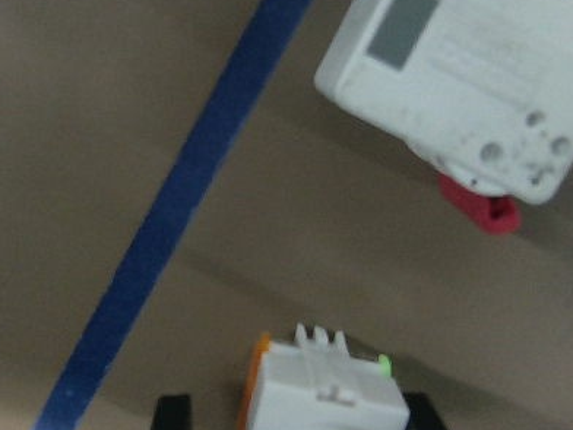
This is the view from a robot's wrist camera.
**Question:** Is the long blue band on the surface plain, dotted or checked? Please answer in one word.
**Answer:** Plain

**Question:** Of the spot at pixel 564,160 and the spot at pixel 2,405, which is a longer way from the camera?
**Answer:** The spot at pixel 2,405

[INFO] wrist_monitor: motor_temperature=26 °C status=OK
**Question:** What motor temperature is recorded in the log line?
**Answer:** 26 °C

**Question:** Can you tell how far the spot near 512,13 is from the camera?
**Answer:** 13.1 centimetres

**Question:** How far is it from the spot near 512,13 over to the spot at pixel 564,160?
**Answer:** 3.1 centimetres

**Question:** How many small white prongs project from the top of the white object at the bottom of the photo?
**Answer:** There are three small white prongs.

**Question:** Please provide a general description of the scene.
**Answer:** The blurry photo shows a brownish surface with a blue band running diagonally across its left side. A white device with a grey rectangle and a red part beneath it lies at the upper right. At the bottom, a white object with orange and green parts sits between dark shapes that appear to be gripper fingers.

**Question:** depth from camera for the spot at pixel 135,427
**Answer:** 18.4 centimetres

